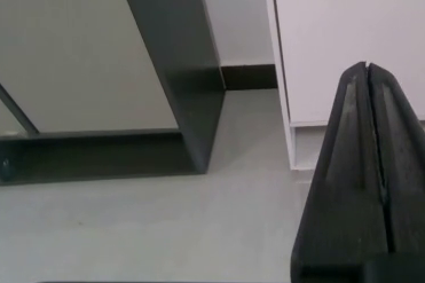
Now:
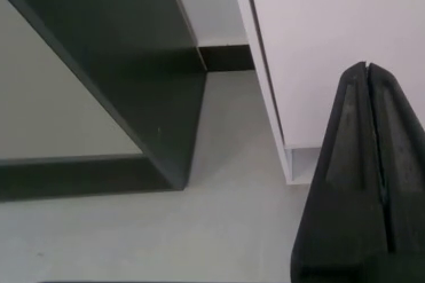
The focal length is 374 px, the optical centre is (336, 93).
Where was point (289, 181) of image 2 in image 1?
[292, 166]
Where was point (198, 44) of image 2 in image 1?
[221, 63]
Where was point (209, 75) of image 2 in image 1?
[227, 92]
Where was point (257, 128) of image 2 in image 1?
[266, 131]
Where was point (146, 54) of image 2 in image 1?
[187, 55]
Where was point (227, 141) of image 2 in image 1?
[241, 140]
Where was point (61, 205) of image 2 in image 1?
[100, 187]
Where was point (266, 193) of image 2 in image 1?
[274, 178]
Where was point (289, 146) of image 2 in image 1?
[293, 123]
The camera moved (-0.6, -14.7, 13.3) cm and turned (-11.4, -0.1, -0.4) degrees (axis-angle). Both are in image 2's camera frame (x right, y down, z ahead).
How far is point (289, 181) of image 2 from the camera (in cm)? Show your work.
Match in image 1: (292, 166)
Lens distortion: small
Corrected for the turn = (292, 166) rotated by (11.4, 0.1, 0.4) degrees = (293, 90)
Shift in y = 90 − 181 = -91 px
Pixels from centre = 90 − 93 = -3 px
Depth = (focal length × move down − pixels from centre × move ahead) / shift = (374 × (-14.7) − (-3) × 13.3) / (-91) = (-5497.8 − (-39.9)) / (-91) = -5457.9 / (-91) = 60.0 cm
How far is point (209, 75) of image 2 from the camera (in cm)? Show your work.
Match in image 1: (227, 92)
Lens distortion: small
Corrected for the turn = (227, 92) rotated by (11.4, 0.1, 0.4) degrees = (226, 16)
Shift in y = 16 − 75 = -59 px
Pixels from centre = 16 − 93 = -77 px
Depth = (focal length × move down − pixels from centre × move ahead) / shift = (374 × (-14.7) − (-77) × 13.3) / (-59) = (-5497.8 − (-1024.1)) / (-59) = -4473.7 / (-59) = 75.8 cm
